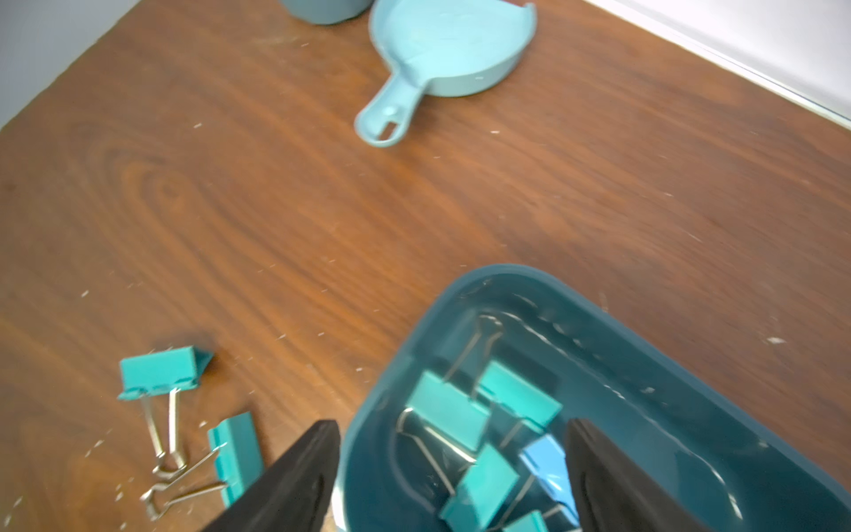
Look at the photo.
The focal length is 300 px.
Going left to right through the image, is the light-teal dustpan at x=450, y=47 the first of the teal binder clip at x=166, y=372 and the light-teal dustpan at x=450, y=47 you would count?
no
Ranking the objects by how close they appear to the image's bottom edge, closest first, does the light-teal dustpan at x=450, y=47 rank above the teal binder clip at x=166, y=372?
no
